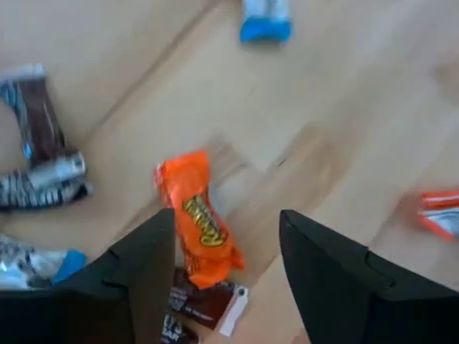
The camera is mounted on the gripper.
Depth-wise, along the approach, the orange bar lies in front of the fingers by 7 cm.
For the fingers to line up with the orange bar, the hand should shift 1 cm left.
